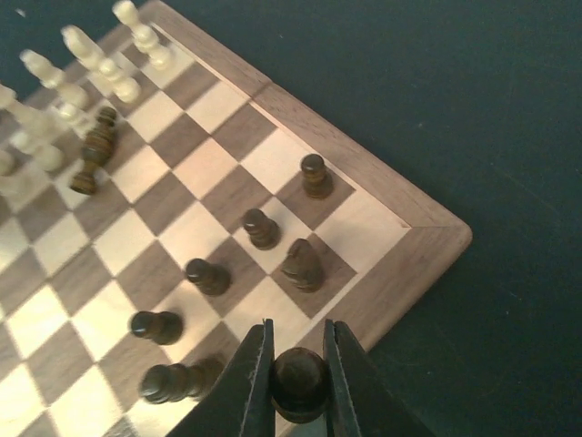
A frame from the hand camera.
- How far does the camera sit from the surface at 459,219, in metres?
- 0.165 metres
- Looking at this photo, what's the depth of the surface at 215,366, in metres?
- 0.162 metres
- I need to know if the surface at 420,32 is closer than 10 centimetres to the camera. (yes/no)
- no
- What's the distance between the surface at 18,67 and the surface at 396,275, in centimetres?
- 37.2 centimetres
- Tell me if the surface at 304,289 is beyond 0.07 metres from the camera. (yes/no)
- yes
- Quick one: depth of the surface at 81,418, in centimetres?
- 16.6 centimetres
